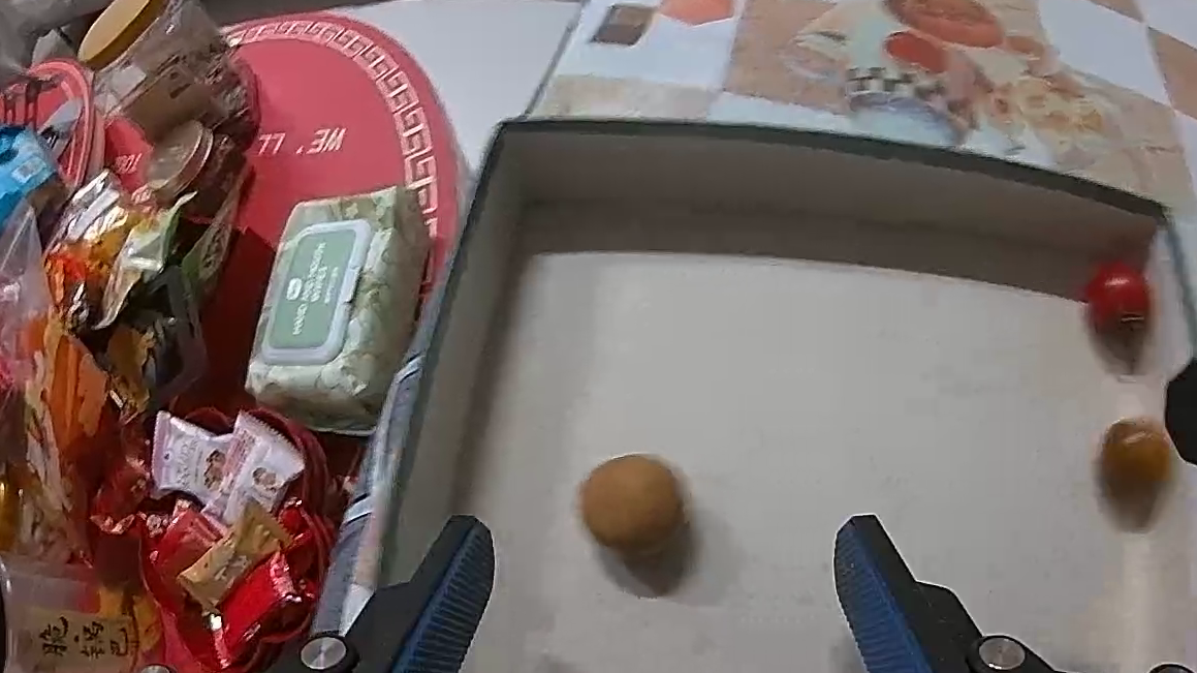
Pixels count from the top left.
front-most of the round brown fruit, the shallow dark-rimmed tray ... the round brown fruit
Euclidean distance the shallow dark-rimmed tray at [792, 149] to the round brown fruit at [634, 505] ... 102mm
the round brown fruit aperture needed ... 25mm
